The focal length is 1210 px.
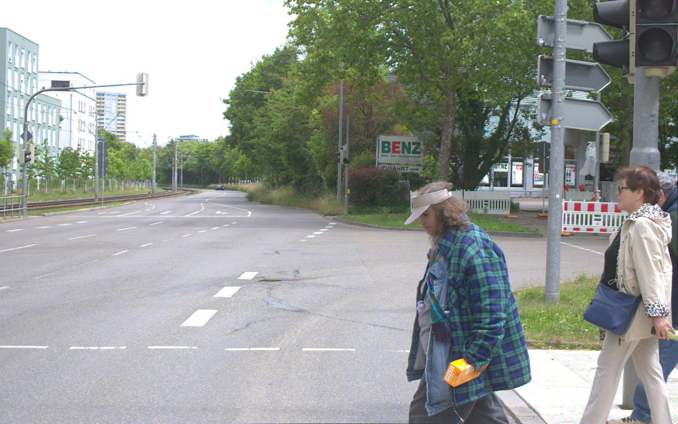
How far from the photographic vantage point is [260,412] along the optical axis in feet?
27.0

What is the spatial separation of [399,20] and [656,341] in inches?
1475

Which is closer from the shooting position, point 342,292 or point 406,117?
point 342,292

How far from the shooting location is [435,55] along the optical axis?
51.3m

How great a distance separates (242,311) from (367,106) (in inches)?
1730

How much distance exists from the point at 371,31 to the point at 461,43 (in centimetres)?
514

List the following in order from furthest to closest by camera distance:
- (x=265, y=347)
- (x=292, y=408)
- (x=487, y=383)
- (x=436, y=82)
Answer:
(x=436, y=82) → (x=265, y=347) → (x=292, y=408) → (x=487, y=383)

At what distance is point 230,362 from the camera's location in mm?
10359

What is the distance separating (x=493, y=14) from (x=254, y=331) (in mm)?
29677

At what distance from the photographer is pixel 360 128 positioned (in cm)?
5131

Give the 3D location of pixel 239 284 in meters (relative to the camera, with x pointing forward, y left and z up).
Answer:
(17.79, 1.43, -1.13)

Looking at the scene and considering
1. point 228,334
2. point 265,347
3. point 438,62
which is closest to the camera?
point 265,347

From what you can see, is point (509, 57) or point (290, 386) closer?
point (290, 386)

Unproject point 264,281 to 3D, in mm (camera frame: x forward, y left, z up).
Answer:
(18414, 1104, -1121)

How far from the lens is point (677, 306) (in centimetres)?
637

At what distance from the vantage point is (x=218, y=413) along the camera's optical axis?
828cm

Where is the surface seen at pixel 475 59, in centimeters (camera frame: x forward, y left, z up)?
(4936, -566, 602)

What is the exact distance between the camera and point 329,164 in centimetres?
6266

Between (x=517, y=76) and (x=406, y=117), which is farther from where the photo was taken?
(x=406, y=117)

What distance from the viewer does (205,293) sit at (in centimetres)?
1632

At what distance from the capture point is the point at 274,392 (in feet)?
29.9

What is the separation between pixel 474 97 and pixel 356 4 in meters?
10.4

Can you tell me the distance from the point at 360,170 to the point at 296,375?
45.0m
